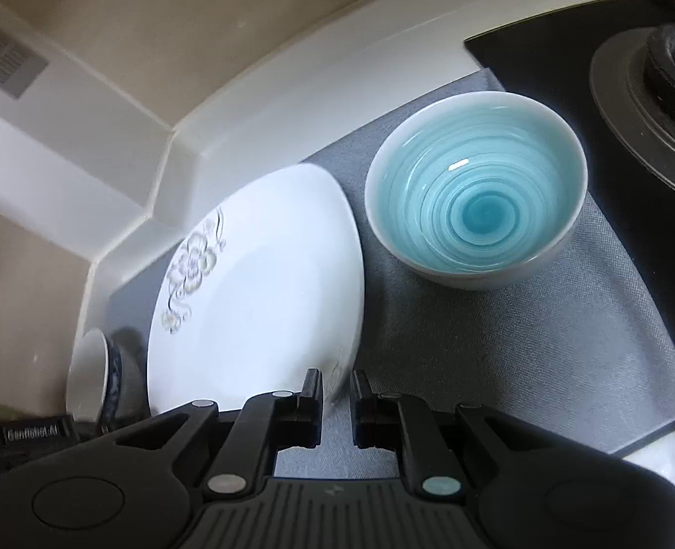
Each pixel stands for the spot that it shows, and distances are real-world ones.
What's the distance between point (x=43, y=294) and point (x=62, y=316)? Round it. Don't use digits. Four centimetres.
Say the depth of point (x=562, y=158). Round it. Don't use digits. Seventeen centimetres.
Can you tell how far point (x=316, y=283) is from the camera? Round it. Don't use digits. Twenty-four centimetres.
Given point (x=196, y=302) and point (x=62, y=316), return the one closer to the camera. Point (x=196, y=302).
